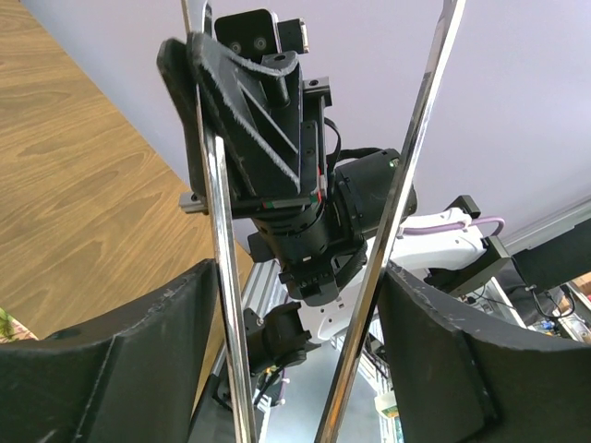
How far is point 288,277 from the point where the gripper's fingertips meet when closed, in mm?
164

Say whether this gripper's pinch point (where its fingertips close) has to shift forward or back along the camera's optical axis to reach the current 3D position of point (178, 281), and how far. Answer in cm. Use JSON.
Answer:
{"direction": "back", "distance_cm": 3.3}

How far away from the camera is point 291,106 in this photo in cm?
19.0

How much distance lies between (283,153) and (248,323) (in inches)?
21.37

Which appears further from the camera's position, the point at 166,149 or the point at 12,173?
the point at 166,149

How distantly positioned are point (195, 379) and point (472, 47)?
736 mm

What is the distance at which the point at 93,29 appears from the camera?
26.72 inches

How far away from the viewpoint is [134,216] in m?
0.59

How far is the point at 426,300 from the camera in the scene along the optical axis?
0.10m

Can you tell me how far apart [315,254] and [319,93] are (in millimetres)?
124

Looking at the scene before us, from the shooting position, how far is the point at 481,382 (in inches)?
2.52

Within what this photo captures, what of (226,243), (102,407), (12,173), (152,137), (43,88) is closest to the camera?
(102,407)

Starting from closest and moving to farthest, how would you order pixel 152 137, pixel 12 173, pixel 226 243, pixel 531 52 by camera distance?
1. pixel 226 243
2. pixel 12 173
3. pixel 531 52
4. pixel 152 137

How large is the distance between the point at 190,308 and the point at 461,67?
722 millimetres

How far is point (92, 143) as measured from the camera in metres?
0.59

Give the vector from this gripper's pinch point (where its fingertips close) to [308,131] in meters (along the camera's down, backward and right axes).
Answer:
(-0.069, -0.049, 0.007)

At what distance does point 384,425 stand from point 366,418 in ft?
0.29

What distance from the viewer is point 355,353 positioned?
0.13 m

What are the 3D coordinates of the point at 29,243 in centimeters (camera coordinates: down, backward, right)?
(2.2, -42.1, -31.8)

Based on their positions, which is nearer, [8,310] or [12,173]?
[8,310]

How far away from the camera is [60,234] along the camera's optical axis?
0.46 meters

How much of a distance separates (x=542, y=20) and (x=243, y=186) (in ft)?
2.36

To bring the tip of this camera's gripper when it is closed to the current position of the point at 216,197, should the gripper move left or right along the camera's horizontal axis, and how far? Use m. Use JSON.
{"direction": "left", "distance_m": 0.027}

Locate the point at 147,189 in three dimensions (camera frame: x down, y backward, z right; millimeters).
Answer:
(-62, -646, -272)

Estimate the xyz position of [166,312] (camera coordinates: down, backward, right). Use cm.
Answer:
(2.3, -9.5, -3.5)

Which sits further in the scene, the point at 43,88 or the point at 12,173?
the point at 43,88

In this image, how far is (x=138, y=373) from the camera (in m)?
0.08
